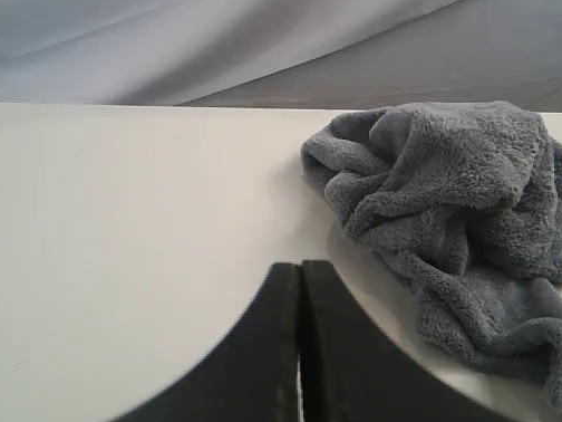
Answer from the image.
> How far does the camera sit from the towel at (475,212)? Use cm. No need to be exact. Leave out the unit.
38
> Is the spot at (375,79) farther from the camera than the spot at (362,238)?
yep
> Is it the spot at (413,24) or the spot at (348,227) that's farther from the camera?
spot at (413,24)
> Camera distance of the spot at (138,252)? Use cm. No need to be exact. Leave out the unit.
45
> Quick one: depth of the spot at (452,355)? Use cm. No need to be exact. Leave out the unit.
35
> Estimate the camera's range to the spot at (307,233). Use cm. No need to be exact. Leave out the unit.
47
